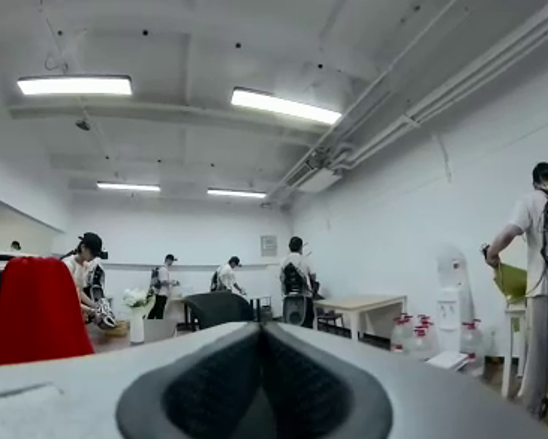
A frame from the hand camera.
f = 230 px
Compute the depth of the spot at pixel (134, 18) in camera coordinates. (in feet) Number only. 5.4
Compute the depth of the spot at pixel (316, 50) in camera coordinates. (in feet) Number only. 7.9
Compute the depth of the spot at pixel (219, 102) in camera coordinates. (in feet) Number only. 10.5
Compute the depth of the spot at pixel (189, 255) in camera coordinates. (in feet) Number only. 17.9
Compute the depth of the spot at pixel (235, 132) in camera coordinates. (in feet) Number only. 11.4
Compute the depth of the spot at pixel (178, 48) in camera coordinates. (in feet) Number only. 7.2
